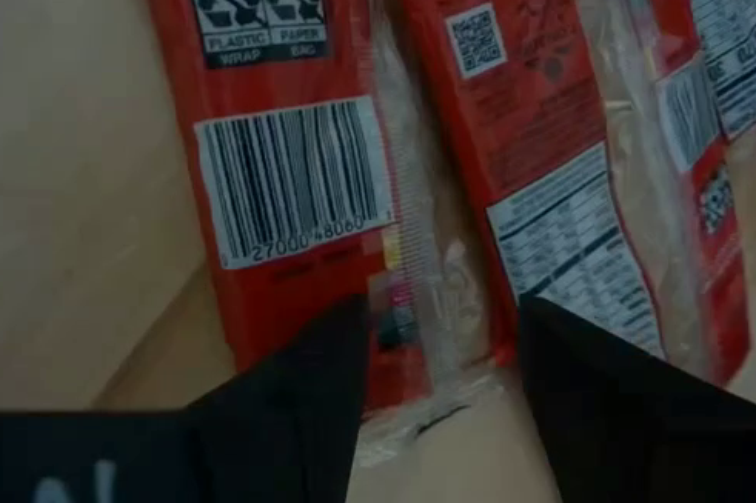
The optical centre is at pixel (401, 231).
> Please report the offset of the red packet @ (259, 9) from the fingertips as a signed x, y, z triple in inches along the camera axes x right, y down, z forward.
(-1.4, -2.3, -0.8)
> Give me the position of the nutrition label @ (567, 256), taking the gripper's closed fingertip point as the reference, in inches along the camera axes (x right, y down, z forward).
(1.2, -0.5, 0.6)
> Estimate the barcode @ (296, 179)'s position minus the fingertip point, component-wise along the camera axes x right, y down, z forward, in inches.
(-1.2, -1.1, -0.6)
